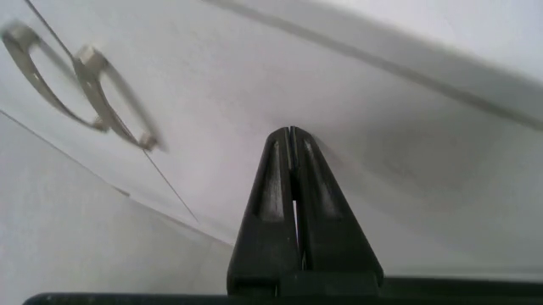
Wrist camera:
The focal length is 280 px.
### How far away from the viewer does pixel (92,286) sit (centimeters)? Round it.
79 centimeters

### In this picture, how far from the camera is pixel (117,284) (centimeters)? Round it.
80 centimeters

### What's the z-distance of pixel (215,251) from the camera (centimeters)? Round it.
83 centimeters

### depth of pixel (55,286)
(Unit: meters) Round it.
0.78 meters

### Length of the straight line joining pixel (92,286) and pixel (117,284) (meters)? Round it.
0.07 meters

